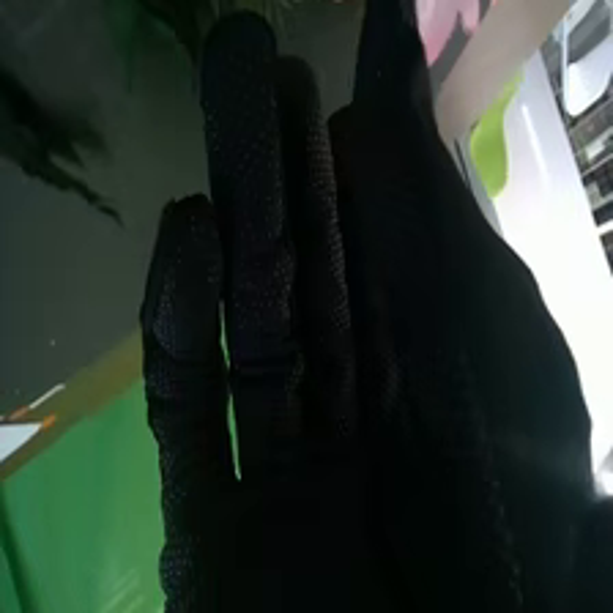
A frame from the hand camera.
Which is further off, the spot at x=184, y=444 or the spot at x=61, y=214?
Answer:
spot at x=61, y=214
Ranking the spot at x=343, y=53 and the spot at x=23, y=34 by distance from the camera, which comes out farther?
Answer:
spot at x=343, y=53
From the camera's point of view, is the spot at x=36, y=223 or the spot at x=72, y=108 farther away?
Answer:
spot at x=36, y=223
How far from the camera would you say the spot at x=532, y=181 is (centimeters)? Number only.
Answer:
288.2
What's the spatial distance between the spot at x=72, y=108 and the spot at x=23, y=34 (centimeters)? Number only.
Answer:
2.3
Between the spot at x=532, y=181 and the spot at x=36, y=223, what's the distance (centimeters)? Number only.
Answer:
358.2
If you measured straight from the spot at x=61, y=214 to the spot at x=184, y=444 with a ruler, what would you get (centimeters)? Number only.
Answer:
11.7
